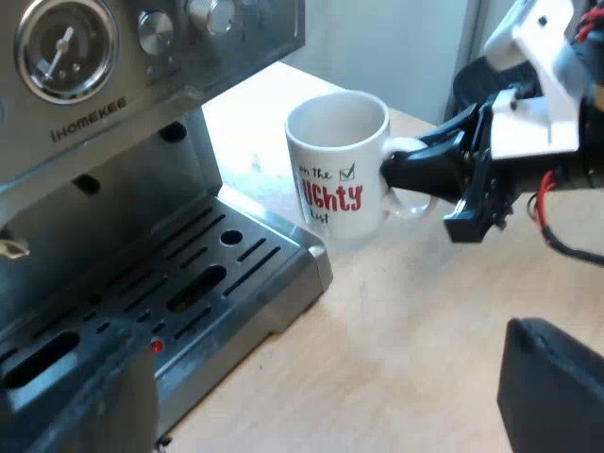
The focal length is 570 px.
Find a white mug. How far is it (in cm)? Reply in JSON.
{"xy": [334, 160], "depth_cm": 40.8}
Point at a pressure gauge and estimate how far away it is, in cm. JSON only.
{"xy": [65, 47], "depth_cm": 23.2}
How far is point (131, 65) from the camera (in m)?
0.26
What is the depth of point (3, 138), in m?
0.23
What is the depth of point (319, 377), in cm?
44.8
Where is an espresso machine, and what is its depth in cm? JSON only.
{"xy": [113, 124], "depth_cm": 26.7}
